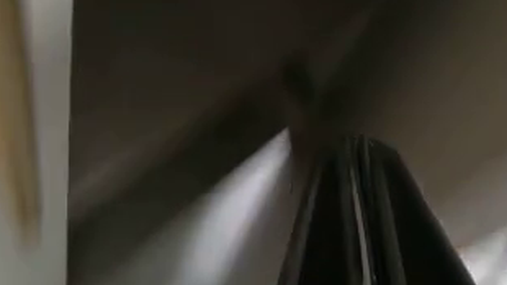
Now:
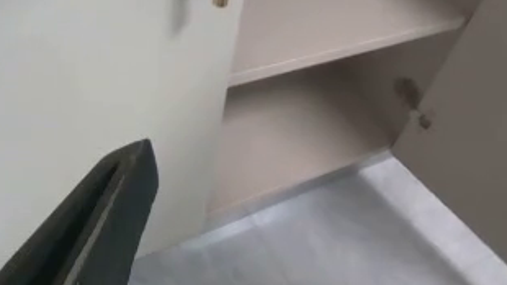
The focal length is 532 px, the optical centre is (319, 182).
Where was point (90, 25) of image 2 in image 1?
out of view
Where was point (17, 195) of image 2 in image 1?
out of view
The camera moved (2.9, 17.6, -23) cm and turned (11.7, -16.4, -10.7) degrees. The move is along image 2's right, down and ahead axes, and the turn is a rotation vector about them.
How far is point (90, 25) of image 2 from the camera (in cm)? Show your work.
In image 1: out of view, so can't triangulate
Depth by eye ~ 38.1 cm
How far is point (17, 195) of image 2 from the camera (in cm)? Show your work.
In image 1: out of view, so can't triangulate
Depth by eye ~ 48.7 cm
